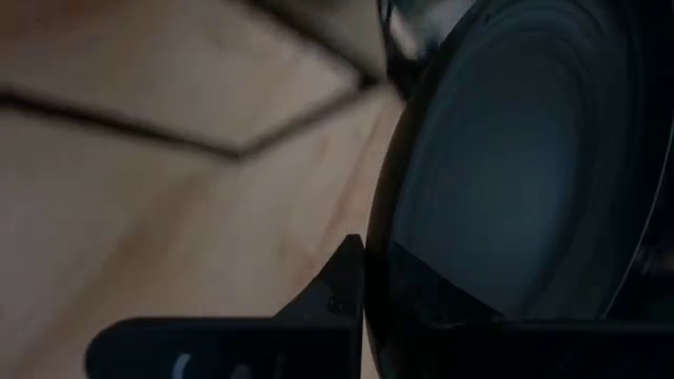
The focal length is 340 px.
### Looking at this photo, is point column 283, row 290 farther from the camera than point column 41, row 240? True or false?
true

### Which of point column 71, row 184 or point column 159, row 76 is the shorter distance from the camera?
point column 71, row 184

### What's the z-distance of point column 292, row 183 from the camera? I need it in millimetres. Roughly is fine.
Its depth is about 338 millimetres.

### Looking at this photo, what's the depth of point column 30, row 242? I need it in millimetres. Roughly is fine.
Depth: 171 millimetres.

